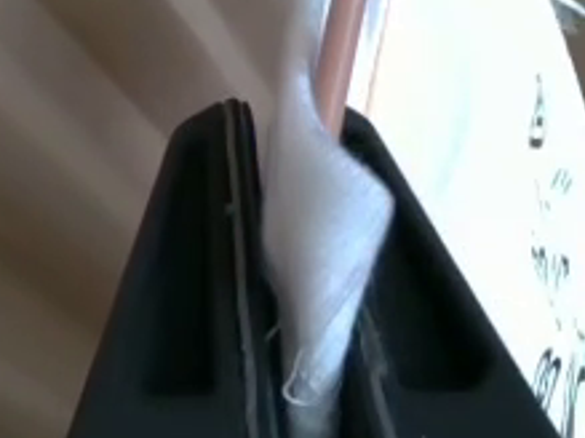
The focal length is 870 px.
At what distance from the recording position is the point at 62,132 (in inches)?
35.47

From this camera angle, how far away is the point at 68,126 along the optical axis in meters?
0.906

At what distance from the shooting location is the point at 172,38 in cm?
97.3

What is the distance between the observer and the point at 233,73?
3.602 ft

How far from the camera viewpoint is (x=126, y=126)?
984 mm

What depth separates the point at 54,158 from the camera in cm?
90.3

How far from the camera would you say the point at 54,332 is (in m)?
1.016

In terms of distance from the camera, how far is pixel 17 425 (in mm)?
1024

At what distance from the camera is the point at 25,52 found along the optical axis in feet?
2.689
